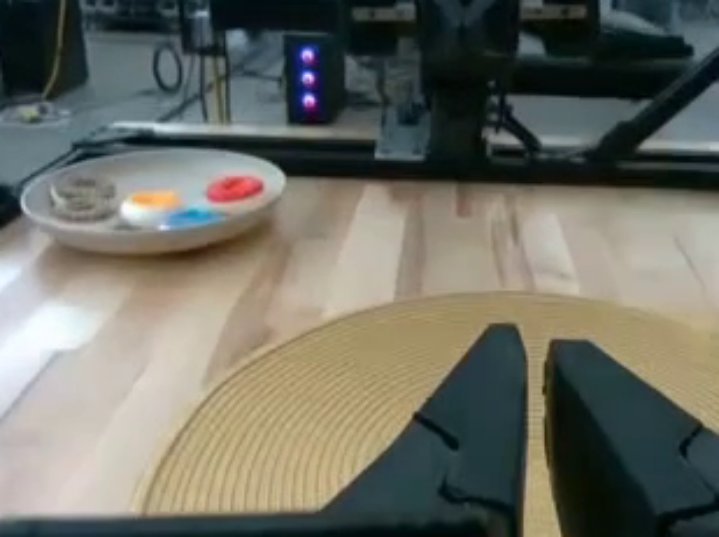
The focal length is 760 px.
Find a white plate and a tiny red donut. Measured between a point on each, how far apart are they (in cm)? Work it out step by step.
White plate: pixel (175, 168), depth ≈ 52.7 cm
Tiny red donut: pixel (231, 189), depth ≈ 50.8 cm
Difference in the image plane ≈ 4.8 cm
Depth difference = 52.7 - 50.8 = 1.9 cm
Straight-line distance = √(difference in the image plane² + depth difference²) = √(4.8² + 1.9²) = 5.2 cm
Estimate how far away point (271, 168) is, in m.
0.52
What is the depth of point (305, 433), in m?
0.31
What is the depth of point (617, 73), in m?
0.72
